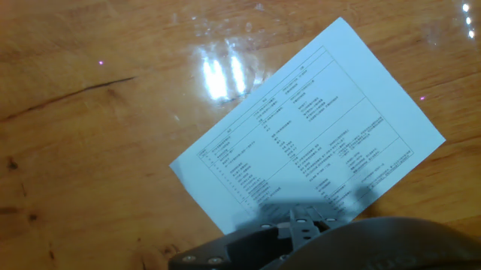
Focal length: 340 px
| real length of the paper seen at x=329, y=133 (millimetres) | 298 |
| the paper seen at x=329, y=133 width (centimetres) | 20.9 |
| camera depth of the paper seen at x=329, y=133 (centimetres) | 44.4 |
